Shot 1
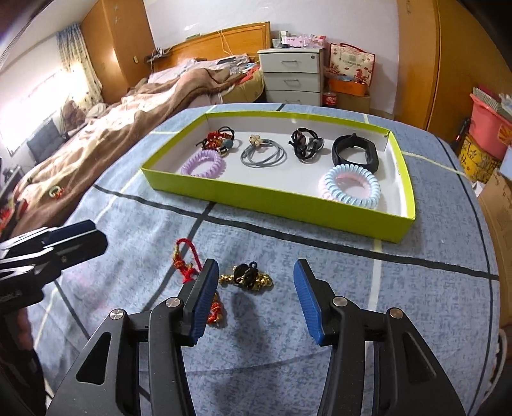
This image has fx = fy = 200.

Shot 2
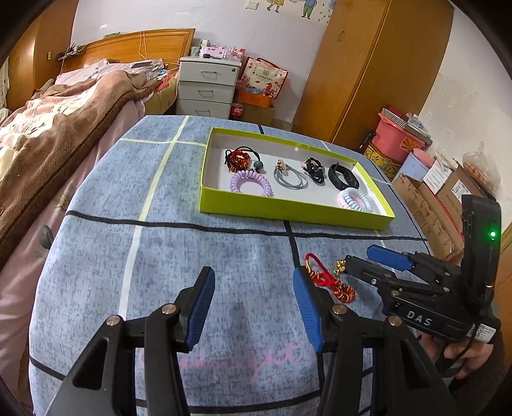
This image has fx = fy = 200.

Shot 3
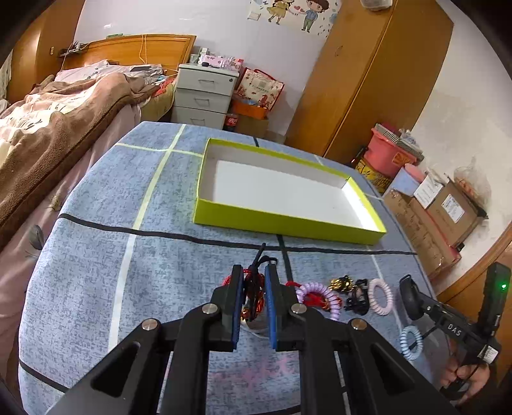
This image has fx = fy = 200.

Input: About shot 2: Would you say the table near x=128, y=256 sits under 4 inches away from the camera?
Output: no
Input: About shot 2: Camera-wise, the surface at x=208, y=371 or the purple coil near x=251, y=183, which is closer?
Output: the surface at x=208, y=371
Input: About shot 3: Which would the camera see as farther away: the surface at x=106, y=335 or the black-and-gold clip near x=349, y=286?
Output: the black-and-gold clip near x=349, y=286
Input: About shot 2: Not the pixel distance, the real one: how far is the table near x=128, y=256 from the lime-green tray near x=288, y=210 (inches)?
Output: ~6.5 inches
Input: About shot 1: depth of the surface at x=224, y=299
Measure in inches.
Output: ~5.1 inches
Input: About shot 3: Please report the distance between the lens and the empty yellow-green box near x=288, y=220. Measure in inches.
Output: ~8.1 inches
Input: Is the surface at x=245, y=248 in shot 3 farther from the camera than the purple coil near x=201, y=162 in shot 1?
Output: no
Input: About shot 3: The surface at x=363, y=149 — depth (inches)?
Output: ~40.0 inches
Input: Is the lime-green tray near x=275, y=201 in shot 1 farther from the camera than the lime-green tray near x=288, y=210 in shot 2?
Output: no
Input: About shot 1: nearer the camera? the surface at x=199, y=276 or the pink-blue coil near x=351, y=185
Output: the surface at x=199, y=276
